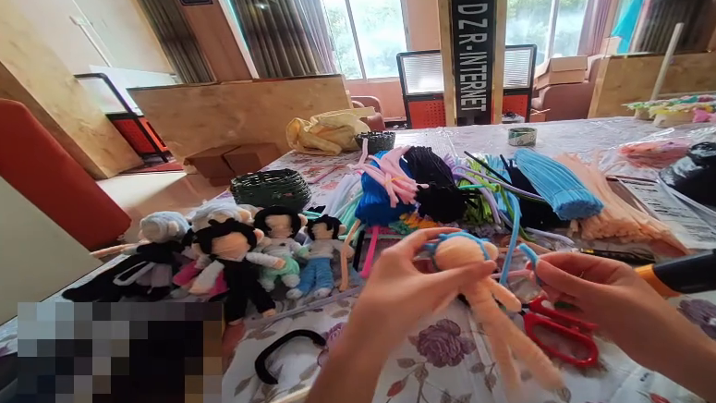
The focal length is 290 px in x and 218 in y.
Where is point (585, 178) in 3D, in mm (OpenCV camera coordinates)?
(385, -53, 425)

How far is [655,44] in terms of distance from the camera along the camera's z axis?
162.0 centimetres

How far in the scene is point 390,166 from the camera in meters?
0.492

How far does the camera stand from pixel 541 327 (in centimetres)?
24.6

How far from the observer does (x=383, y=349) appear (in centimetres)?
18.4

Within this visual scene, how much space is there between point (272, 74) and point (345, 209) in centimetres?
273.0

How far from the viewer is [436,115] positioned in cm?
274.2

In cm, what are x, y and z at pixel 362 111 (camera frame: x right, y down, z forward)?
(1.9, -39.8, 100.2)

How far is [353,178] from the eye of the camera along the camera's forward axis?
25.35 inches

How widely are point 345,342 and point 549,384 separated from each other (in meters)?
0.130

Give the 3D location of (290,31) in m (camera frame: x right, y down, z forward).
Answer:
(-0.503, -1.762, 2.448)

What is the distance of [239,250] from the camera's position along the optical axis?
365 millimetres

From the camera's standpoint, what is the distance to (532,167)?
1.564 ft

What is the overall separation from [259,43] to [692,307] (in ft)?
10.092

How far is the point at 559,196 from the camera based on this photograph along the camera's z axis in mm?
353
